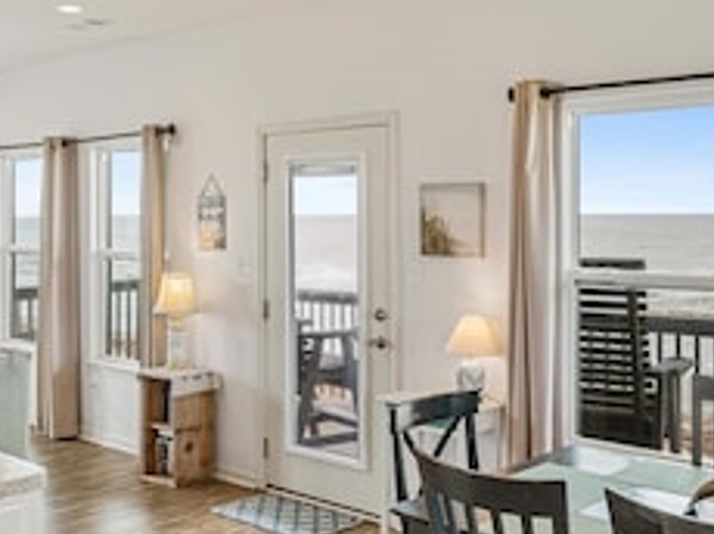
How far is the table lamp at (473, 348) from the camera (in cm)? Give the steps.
Edge pixels: (473, 313), (473, 392)
Physical size ≈ 36.9 cm
Size in pixels = 392 − 313 = 79 px
Focal length ≈ 980 px
Depth = focal length × physical size / size in pixels = 980 × 36.9 / 79 = 457.7 cm
